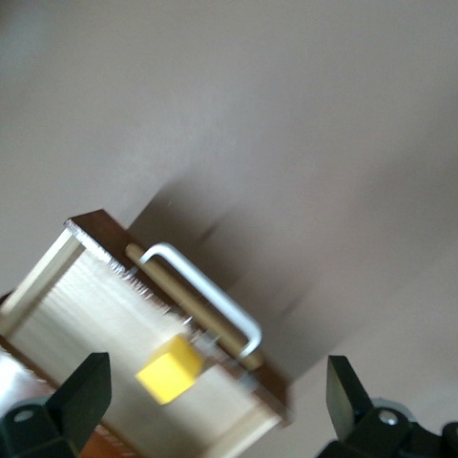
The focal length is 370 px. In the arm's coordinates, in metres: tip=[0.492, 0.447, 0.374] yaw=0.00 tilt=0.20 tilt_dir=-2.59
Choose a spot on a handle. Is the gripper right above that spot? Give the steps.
Handle: at (210, 290)
Where the gripper would land: (281, 214)
Error right in the image ~ -0.070 m
Error up in the image ~ -0.063 m
Image right, in the arm's axes = (cos(yaw), sin(yaw)) = (cos(0.00), sin(0.00)) = (1.000, 0.000)
Image up, in the arm's axes = (-sin(yaw), cos(yaw)) = (0.000, 1.000)
Move = error right * image right + error up * image up = -0.070 * (1.000, 0.000) + (-0.063) * (0.000, 1.000) = (-0.070, -0.063) m
Target = tip + move = (0.492, 0.447) + (-0.070, -0.063) = (0.422, 0.384) m
Distance to move = sqrt((-0.070)**2 + (-0.063)**2) = 0.094 m
Lined up (within 0.02 m)? 0.094 >= 0.02, so no
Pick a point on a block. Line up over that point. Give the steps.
Block: at (170, 373)
Where the gripper would land: (281, 214)
Error right in the image ~ -0.115 m
Error up in the image ~ -0.159 m
Image right, in the arm's axes = (cos(yaw), sin(yaw)) = (cos(0.00), sin(0.00)) = (1.000, 0.000)
Image up, in the arm's axes = (-sin(yaw), cos(yaw)) = (0.000, 1.000)
Move = error right * image right + error up * image up = -0.115 * (1.000, 0.000) + (-0.159) * (0.000, 1.000) = (-0.115, -0.159) m
Target = tip + move = (0.492, 0.447) + (-0.115, -0.159) = (0.377, 0.288) m
Distance to move = sqrt((-0.115)**2 + (-0.159)**2) = 0.196 m
Lined up before the move (within 0.02 m)? 0.196 >= 0.02, so no
